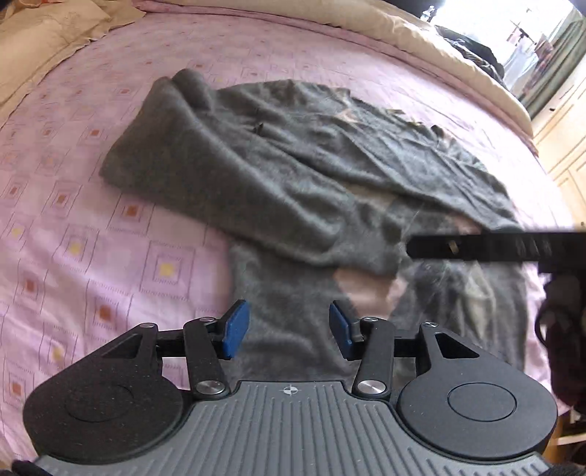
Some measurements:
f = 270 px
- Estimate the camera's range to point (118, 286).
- 15.9 cm
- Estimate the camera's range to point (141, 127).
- 19.5 cm
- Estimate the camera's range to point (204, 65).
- 31.0 cm
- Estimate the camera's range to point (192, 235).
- 19.3 cm
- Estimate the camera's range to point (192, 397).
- 5.8 cm
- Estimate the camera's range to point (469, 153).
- 38.0 cm
